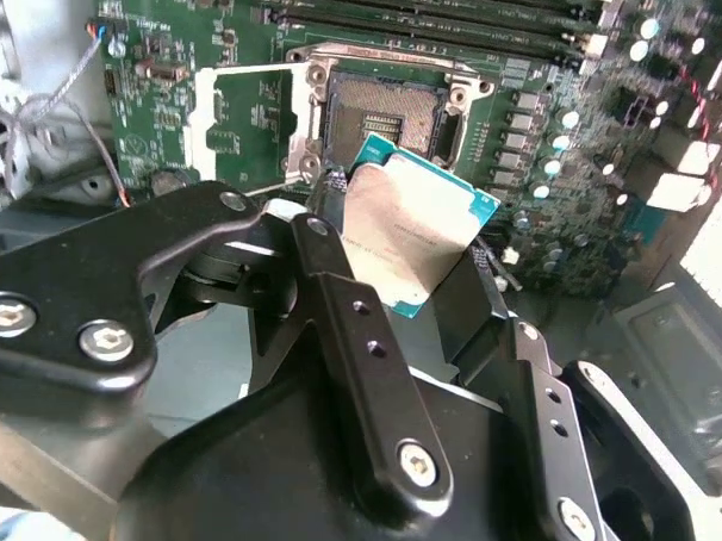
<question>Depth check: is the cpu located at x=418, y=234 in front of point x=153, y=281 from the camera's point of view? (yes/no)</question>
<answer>no</answer>
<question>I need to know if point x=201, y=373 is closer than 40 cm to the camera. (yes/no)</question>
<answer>yes</answer>
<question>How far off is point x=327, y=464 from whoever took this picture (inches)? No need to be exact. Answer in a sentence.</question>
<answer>Looking through the camera, point x=327, y=464 is about 3 in away.</answer>
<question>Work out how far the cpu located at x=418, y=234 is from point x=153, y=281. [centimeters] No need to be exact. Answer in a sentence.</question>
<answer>The direct distance between the cpu located at x=418, y=234 and point x=153, y=281 works out to 9 cm.</answer>
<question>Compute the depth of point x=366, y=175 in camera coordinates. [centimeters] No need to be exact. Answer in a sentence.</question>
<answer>The distance from the camera to point x=366, y=175 is 14 cm.</answer>
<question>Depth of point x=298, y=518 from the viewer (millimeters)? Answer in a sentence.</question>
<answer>Point x=298, y=518 is at a depth of 58 mm.</answer>
